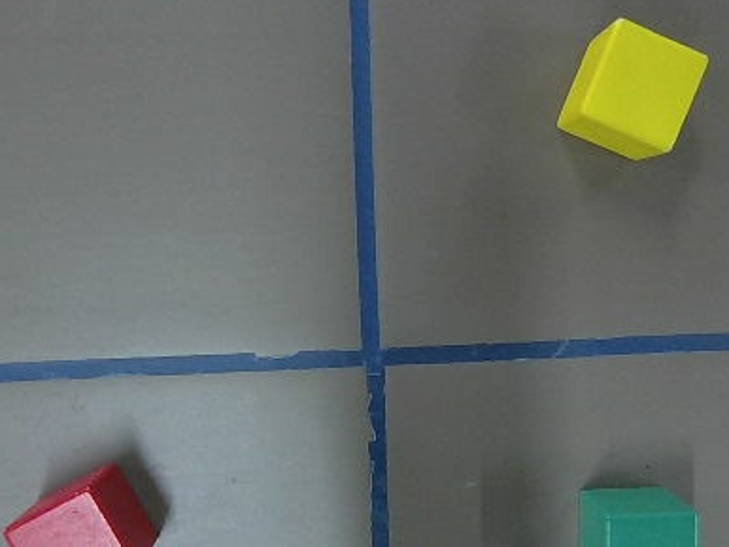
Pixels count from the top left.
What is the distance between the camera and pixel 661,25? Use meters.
0.472

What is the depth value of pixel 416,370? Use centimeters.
47.2

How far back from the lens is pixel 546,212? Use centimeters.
47.2

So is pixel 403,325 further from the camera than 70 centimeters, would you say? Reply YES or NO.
NO

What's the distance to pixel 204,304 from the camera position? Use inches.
18.4

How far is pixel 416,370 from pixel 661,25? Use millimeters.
226

